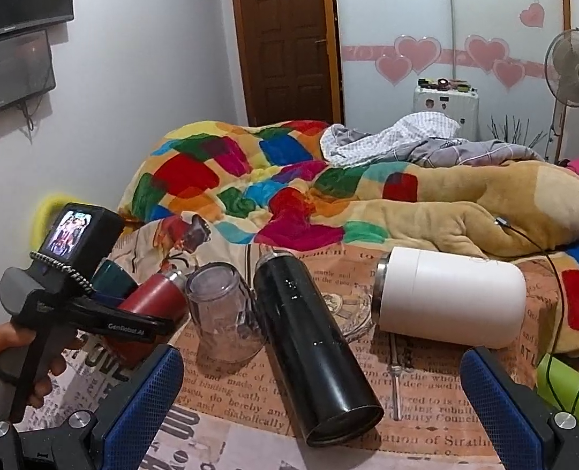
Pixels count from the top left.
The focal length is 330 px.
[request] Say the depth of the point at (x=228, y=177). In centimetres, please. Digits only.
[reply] 87.2
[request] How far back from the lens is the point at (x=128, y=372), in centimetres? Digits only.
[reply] 32.4
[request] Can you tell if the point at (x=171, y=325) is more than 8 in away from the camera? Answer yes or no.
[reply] yes
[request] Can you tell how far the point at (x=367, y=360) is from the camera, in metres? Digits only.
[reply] 0.294
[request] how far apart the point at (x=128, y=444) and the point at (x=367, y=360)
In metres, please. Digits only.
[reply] 0.260
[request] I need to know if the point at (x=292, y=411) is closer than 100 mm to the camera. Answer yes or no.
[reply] no
